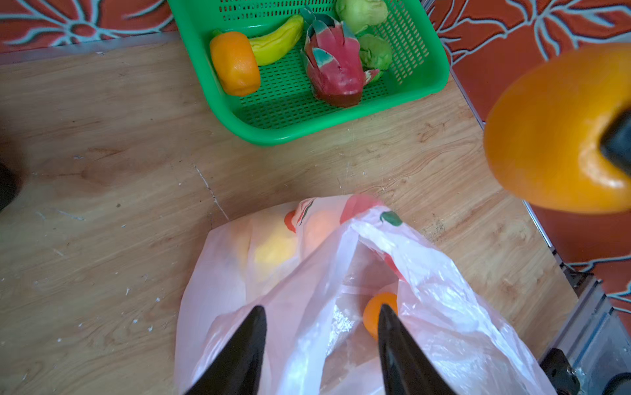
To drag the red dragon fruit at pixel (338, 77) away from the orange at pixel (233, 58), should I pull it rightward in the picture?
yes
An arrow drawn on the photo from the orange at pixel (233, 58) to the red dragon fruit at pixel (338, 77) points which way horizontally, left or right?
right
